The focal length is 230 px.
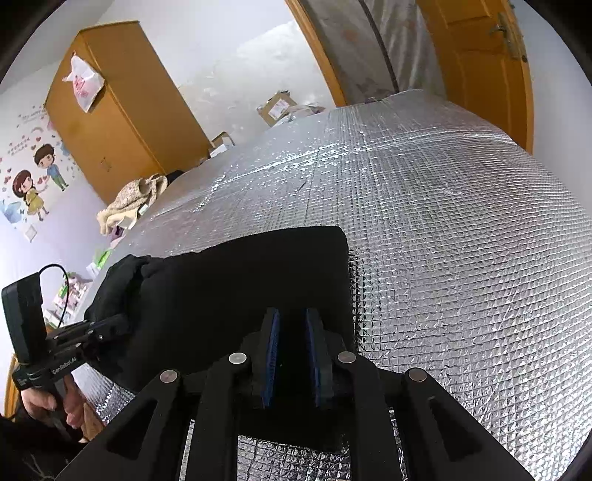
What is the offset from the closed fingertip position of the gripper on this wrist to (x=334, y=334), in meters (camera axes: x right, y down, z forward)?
(0.016, -0.002, -0.036)

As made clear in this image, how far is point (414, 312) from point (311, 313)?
6.3cm

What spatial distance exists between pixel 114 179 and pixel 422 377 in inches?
70.29

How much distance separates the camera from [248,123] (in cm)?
138.5

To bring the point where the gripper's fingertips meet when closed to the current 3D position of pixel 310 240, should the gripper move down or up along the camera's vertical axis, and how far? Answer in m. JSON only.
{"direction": "up", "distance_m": 0.047}

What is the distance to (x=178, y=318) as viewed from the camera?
0.594ft

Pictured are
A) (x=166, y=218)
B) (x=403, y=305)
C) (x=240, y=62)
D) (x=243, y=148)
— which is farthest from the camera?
(x=240, y=62)

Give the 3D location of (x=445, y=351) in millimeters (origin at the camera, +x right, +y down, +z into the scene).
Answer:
(80, 51, 94)

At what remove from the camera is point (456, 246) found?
0.132 meters

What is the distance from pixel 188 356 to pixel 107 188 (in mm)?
1792

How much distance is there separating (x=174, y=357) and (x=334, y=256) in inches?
5.98

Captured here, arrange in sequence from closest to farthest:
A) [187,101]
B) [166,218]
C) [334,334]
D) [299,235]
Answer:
1. [334,334]
2. [299,235]
3. [166,218]
4. [187,101]

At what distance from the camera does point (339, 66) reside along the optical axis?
114.0cm

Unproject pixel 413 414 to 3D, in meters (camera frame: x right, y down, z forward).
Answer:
(0.035, 0.048, 0.049)

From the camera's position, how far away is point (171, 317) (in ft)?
0.608

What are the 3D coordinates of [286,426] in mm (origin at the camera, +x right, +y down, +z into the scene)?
(-4, 93, 97)

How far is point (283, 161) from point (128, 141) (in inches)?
47.97

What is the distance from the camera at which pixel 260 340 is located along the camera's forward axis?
0.088m

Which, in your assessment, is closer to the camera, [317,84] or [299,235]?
[299,235]

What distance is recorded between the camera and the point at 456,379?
0.081 metres

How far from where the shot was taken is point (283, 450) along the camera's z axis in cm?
8.9

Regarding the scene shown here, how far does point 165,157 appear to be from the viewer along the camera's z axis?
1.127 metres

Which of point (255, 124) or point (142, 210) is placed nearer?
point (142, 210)

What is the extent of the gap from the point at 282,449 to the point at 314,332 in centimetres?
7.3

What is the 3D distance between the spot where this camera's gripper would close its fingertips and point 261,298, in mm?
38

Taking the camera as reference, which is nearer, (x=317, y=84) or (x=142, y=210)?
(x=142, y=210)

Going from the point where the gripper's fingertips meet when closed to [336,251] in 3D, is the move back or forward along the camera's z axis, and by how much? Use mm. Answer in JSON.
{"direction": "forward", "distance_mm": 29}
